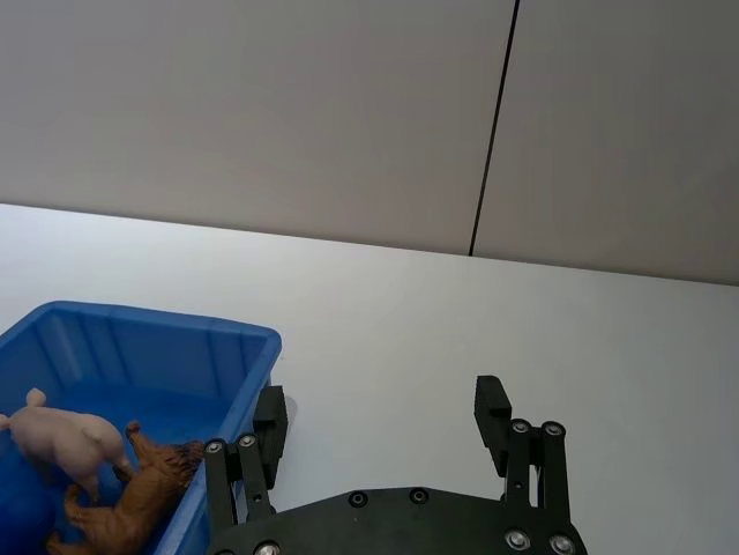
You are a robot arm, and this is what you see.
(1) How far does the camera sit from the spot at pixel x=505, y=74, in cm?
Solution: about 45.6 cm
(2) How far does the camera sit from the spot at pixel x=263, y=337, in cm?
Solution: about 30.6 cm
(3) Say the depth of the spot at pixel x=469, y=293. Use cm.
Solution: about 48.8 cm
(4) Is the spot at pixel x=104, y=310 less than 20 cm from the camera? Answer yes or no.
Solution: no
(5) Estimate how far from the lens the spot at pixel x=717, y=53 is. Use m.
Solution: about 0.414 m
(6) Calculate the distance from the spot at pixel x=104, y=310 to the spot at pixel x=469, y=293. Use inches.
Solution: about 13.4 in
